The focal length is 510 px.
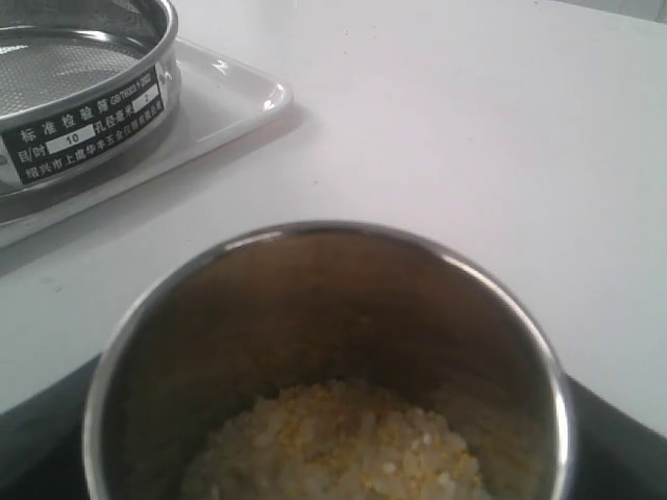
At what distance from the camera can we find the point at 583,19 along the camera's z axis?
17.10 inches

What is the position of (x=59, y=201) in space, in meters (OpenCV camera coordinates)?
(-0.121, -0.012, 0.231)

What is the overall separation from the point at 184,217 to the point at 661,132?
0.849ft

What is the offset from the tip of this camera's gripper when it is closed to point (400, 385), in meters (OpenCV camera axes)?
(0.016, 0.004, -0.003)

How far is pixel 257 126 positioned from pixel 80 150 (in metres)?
0.100

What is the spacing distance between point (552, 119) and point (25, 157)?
27.0 cm

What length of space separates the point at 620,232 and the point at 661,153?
8.0 centimetres

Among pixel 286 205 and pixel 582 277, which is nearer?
pixel 582 277

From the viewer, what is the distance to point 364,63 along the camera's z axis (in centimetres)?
37.1

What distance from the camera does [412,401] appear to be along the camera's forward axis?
0.383 feet

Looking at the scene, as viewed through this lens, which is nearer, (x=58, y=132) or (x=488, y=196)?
(x=58, y=132)

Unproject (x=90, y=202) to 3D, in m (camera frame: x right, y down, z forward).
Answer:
(-0.110, -0.012, 0.236)

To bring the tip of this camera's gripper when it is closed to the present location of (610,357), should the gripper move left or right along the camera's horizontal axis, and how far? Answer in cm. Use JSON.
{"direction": "right", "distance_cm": 9.3}

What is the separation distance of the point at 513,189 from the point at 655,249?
0.064 meters

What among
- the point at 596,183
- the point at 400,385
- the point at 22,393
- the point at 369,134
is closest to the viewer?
the point at 400,385

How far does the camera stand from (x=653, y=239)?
21.8cm

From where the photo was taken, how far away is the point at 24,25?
35.1cm

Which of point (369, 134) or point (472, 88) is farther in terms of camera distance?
point (472, 88)

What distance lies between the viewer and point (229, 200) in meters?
0.245

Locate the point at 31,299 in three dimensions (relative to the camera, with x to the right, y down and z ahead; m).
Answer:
(-0.114, 0.027, 0.197)

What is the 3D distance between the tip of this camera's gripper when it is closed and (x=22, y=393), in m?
0.111

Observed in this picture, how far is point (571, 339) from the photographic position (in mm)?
178

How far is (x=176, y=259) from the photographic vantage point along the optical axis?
21.3 centimetres

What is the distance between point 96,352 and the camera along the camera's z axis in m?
0.178

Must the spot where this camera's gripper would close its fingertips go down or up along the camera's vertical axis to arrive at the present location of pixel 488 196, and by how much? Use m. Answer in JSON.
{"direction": "up", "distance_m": 0.047}

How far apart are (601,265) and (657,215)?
4.9cm

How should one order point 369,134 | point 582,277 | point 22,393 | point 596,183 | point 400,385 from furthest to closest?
point 369,134 → point 596,183 → point 582,277 → point 22,393 → point 400,385
